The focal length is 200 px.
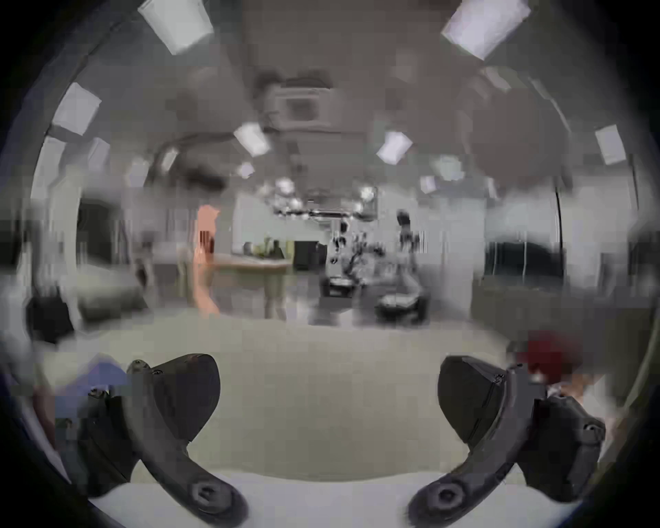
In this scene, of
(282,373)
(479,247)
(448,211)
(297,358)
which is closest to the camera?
(282,373)

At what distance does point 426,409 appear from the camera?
0.365 metres

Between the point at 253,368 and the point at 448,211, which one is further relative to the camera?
the point at 448,211

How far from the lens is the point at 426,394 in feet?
1.387

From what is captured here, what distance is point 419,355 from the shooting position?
0.654m

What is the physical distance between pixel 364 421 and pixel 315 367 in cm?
32.1

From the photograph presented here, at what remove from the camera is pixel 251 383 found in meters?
0.552

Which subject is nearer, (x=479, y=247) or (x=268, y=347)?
(x=268, y=347)

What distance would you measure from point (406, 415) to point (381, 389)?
0.436ft

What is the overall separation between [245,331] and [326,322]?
1.385m

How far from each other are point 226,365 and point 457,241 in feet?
10.535

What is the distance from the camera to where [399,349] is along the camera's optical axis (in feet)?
2.392

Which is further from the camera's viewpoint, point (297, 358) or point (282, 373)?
point (297, 358)

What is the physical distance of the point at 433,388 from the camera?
0.441 meters

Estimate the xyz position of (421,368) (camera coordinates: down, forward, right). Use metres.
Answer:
(0.356, 0.562, 0.312)

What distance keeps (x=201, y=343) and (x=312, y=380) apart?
26.62 inches

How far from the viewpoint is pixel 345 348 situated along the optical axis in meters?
0.793

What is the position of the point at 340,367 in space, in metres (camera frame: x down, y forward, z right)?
(0.375, 0.644, 0.039)

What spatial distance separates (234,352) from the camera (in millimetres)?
775

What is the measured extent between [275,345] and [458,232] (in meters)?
2.979

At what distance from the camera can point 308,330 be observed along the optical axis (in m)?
1.050

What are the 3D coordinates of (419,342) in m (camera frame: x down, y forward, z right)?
(0.345, 0.765, 0.396)

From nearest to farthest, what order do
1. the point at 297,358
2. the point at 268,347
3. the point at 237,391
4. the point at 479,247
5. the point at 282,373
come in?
the point at 237,391 < the point at 282,373 < the point at 297,358 < the point at 268,347 < the point at 479,247
